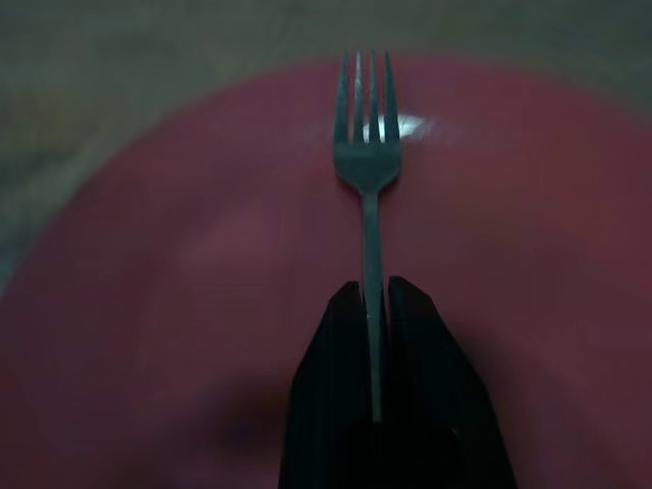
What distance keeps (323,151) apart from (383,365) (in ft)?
0.266

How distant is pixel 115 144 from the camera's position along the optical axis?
0.517ft

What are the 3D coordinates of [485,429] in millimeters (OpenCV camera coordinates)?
(26, 30, 65)

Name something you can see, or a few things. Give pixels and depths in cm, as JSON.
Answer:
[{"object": "fork", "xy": [368, 162], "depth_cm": 12.7}]

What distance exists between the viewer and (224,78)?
17.7 centimetres

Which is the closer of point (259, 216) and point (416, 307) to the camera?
point (416, 307)

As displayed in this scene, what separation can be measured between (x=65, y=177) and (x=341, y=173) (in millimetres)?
100

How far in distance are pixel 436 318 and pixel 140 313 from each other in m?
0.083

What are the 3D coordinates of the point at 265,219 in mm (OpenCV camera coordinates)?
(-19, -7, 134)

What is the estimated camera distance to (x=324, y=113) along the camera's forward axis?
0.151 metres

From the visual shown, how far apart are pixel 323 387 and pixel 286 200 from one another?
0.079 m

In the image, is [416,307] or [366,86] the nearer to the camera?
[416,307]

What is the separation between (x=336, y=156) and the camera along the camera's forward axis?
0.129 m

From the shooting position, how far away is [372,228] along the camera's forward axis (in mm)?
125

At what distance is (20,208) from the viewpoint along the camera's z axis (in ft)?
0.460

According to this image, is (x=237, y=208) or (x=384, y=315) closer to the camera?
(x=384, y=315)

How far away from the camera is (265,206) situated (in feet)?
0.448

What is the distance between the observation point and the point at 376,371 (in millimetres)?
89
